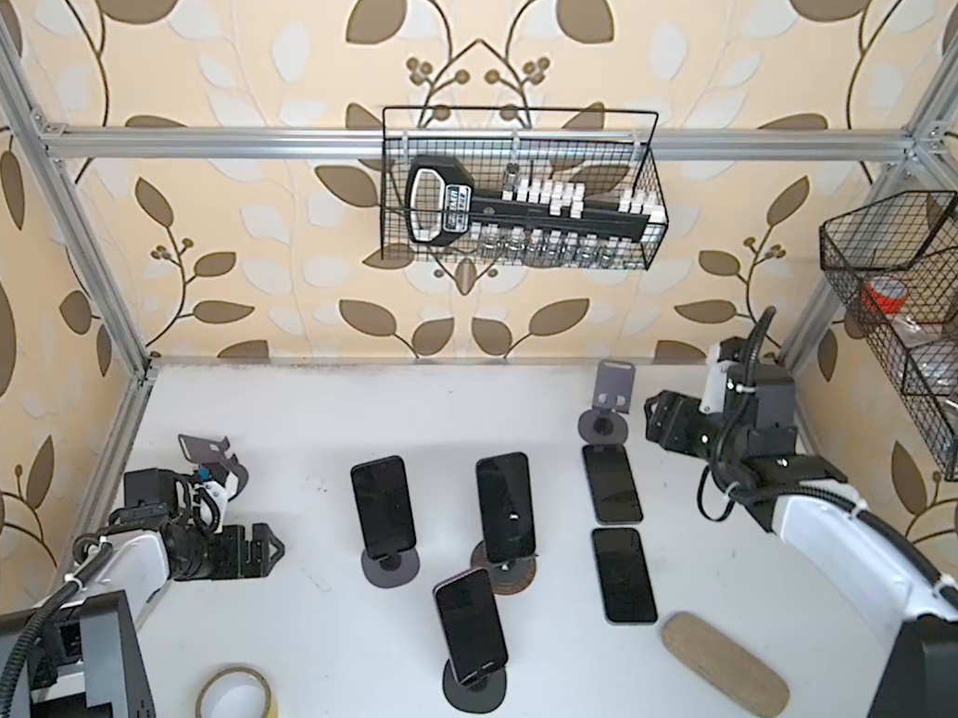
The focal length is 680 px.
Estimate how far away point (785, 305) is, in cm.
116.2
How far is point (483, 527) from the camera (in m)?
0.896
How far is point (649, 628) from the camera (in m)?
0.911
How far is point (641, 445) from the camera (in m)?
1.109
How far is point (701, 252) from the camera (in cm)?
108.2
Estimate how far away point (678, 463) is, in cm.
109.1
